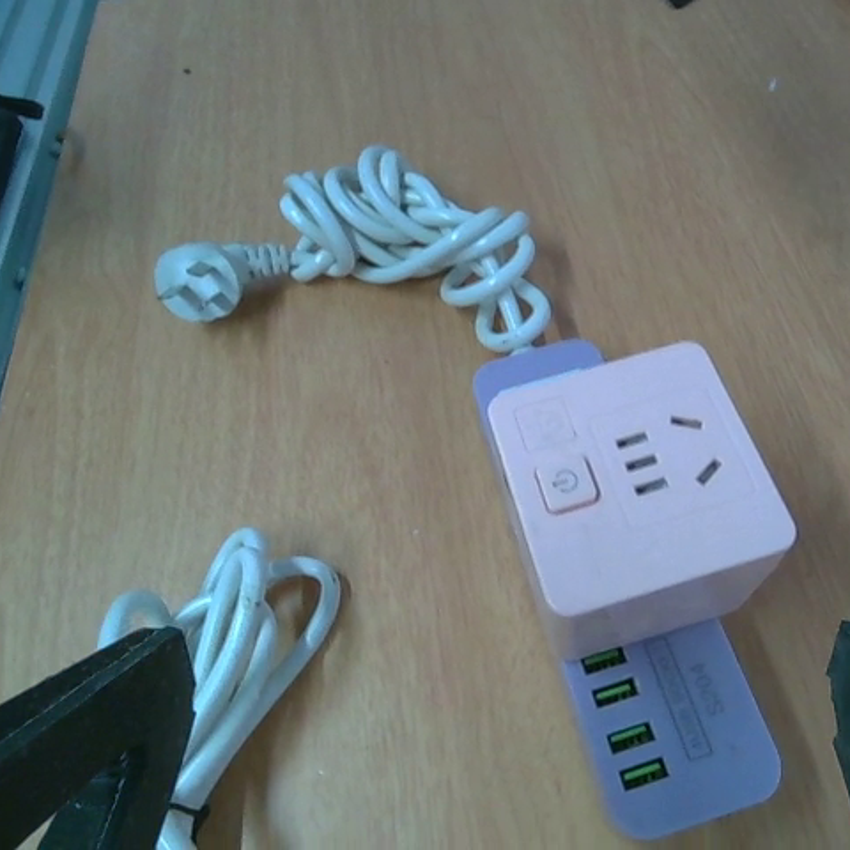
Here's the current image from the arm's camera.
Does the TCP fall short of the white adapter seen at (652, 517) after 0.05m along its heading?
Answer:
yes
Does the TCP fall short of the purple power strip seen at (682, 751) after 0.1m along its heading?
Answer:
no
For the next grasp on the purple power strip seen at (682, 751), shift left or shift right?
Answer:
right
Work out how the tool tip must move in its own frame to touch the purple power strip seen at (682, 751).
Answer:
0.047m to the right, 0.091m down and 0.059m forward
